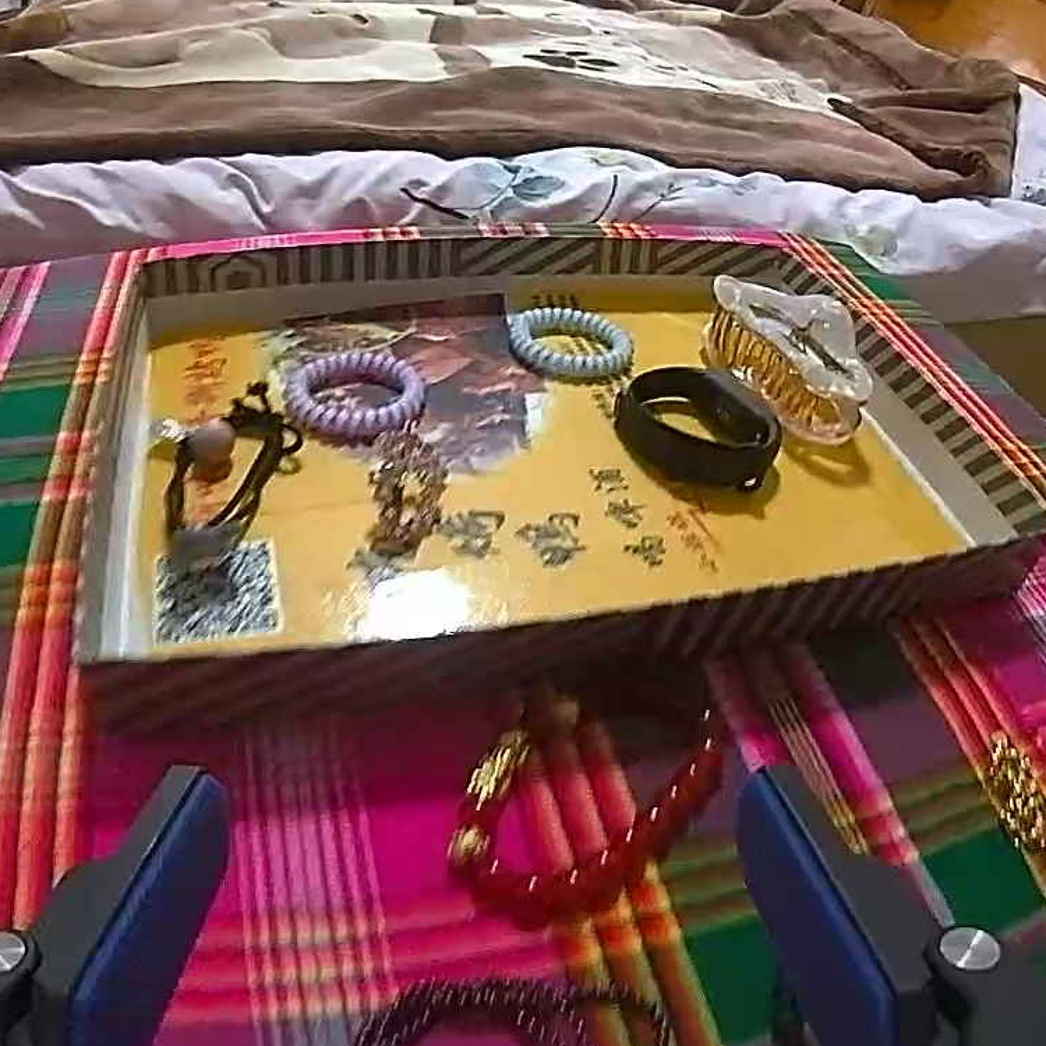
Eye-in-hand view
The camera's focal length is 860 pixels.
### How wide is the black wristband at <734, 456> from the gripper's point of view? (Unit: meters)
0.066m

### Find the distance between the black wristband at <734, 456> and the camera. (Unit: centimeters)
30.1cm

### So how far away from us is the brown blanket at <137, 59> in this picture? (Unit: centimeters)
82.6cm

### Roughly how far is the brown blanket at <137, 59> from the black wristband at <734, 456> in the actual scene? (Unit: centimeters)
90.4cm

